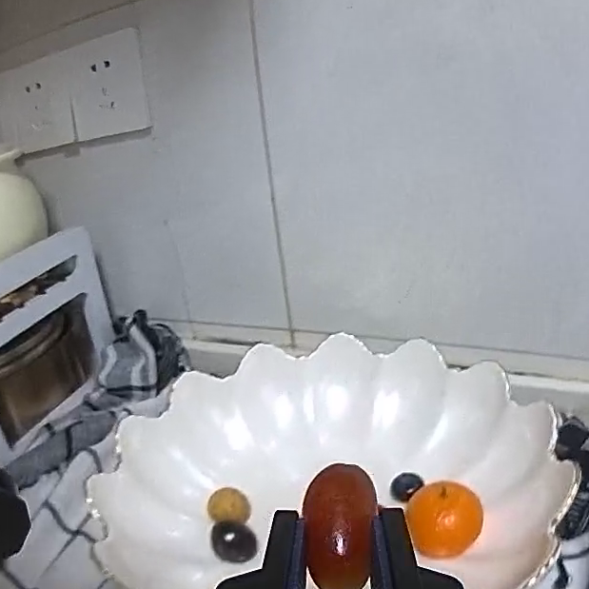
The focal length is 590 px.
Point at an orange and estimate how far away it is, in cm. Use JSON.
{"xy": [441, 510], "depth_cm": 32.3}
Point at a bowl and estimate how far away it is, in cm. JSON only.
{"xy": [262, 428], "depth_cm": 42.8}
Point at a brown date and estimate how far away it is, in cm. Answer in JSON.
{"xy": [341, 497], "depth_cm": 12.3}
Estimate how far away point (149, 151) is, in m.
0.46
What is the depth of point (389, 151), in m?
0.39
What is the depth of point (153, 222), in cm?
49.4
